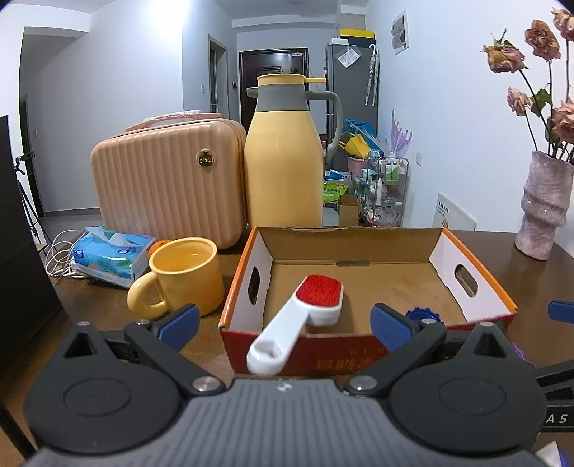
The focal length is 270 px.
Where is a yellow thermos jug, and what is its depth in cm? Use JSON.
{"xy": [287, 150], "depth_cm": 40.4}
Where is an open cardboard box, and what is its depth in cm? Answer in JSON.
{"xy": [473, 272], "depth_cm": 31.5}
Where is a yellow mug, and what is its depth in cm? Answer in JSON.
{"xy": [186, 280], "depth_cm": 30.9}
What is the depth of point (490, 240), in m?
0.51
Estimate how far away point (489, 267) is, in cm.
41.4
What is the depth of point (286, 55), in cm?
375.3
